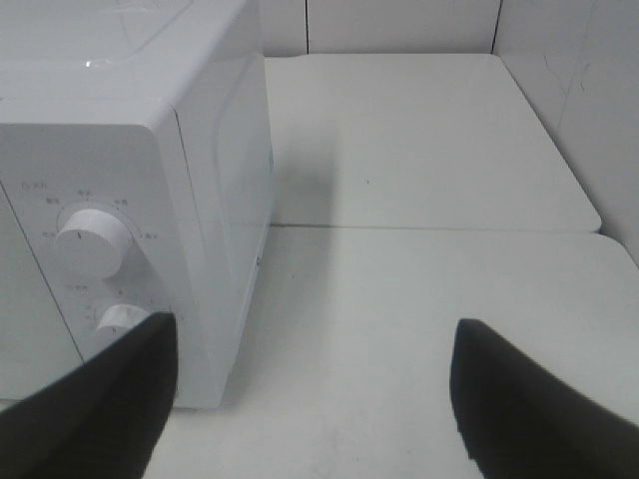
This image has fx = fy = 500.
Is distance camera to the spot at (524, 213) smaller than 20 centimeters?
no
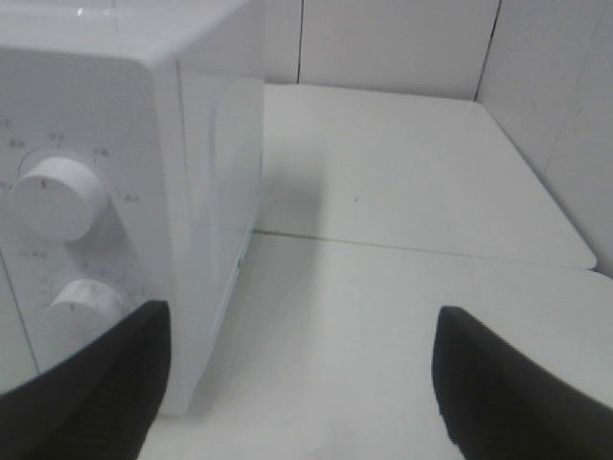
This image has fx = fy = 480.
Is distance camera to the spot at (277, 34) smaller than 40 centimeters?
no
